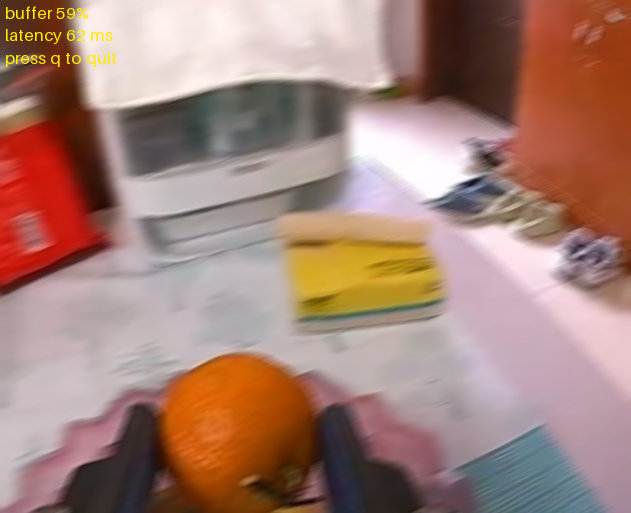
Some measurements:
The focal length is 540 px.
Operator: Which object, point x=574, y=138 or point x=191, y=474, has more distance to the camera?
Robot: point x=574, y=138
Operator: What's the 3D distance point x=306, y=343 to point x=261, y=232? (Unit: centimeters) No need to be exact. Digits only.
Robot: 17
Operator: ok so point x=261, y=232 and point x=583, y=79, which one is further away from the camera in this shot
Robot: point x=583, y=79
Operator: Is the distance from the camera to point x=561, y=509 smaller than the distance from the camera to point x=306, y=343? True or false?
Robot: true
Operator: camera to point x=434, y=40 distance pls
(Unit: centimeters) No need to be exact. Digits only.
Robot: 303
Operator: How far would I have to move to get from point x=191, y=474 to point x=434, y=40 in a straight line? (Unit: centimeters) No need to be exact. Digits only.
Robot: 332
